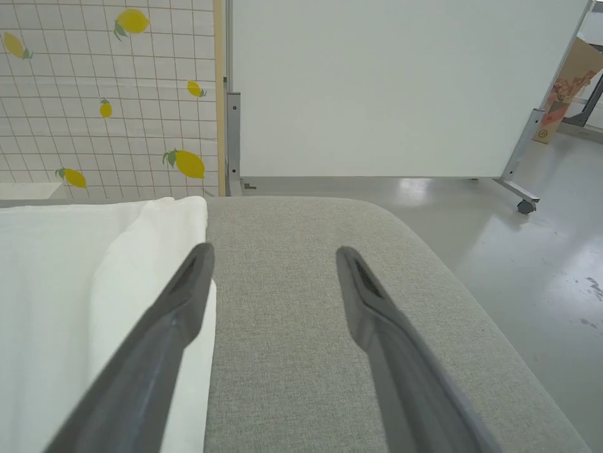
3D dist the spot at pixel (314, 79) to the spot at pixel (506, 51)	0.665 metres
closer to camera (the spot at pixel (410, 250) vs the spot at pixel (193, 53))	the spot at pixel (410, 250)
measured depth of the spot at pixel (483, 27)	1.033 metres
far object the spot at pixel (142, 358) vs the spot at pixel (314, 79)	the spot at pixel (314, 79)
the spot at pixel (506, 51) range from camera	1.095 metres
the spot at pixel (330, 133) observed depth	1.113 metres
